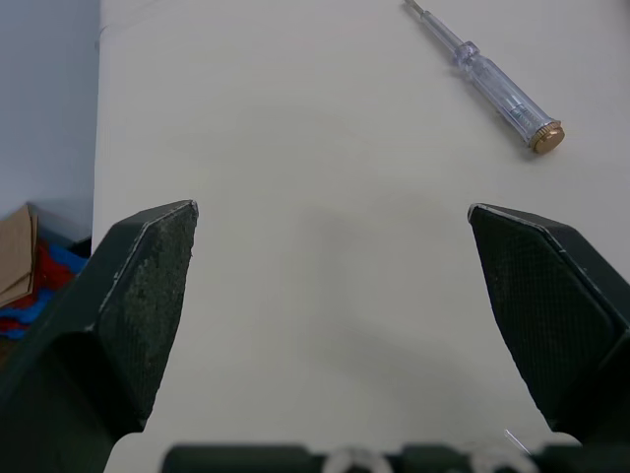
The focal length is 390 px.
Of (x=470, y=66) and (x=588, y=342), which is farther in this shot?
(x=470, y=66)

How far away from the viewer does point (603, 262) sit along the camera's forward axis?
0.209 ft

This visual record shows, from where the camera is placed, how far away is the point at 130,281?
0.061m

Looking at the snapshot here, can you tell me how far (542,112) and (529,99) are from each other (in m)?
0.011

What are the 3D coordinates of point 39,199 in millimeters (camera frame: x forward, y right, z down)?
(874, -632, -85)

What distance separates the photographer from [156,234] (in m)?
0.071

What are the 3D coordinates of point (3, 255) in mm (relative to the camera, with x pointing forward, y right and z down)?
(873, -715, 44)

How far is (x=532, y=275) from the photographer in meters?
0.072

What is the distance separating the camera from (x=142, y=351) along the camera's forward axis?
6.5 cm

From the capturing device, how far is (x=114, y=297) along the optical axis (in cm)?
5.7

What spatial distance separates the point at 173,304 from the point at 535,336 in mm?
71

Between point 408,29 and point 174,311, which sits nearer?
point 174,311

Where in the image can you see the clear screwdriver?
[487, 79]

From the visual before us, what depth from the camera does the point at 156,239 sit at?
0.232 feet

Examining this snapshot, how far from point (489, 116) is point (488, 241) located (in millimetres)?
116

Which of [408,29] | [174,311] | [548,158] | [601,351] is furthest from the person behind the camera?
[408,29]

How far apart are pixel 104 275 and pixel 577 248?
7.9 centimetres

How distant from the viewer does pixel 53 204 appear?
34.89 inches
